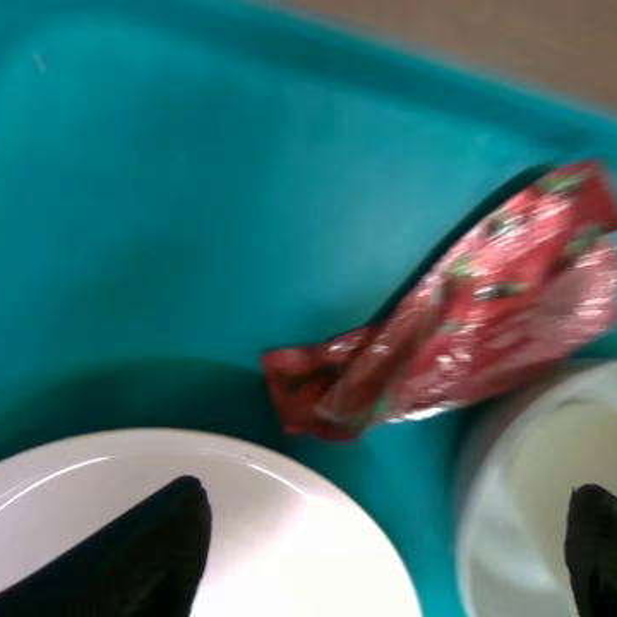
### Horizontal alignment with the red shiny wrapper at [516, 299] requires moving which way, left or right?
right

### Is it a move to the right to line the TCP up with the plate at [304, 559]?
No

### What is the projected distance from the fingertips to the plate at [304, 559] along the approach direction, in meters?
0.073

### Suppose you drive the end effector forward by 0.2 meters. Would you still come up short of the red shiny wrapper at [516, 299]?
No

